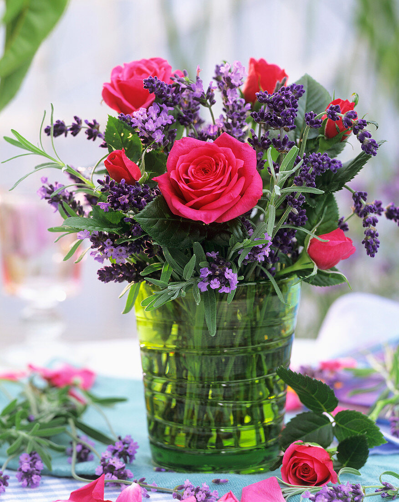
Is the rose leaf sprig on table at pixel <326, 425> more remote from the camera than the large pink rose bloom at pixel <211, 180>?
=> yep
If you measured straight from the large pink rose bloom at pixel <211, 180> to the spot at pixel <295, 264> with a ruler, what would you get?
=> 3.6 inches
Need depth of the green leaf at pixel <169, 226> from the camera.
=> 17.0 inches
